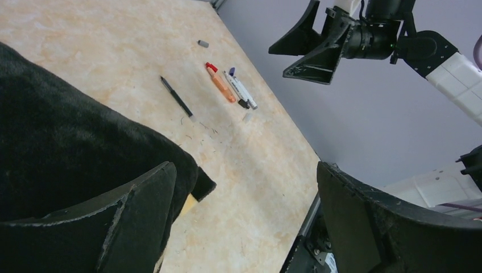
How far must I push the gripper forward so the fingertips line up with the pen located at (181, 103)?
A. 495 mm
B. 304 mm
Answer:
B
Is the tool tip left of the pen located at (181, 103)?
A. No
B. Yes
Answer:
A
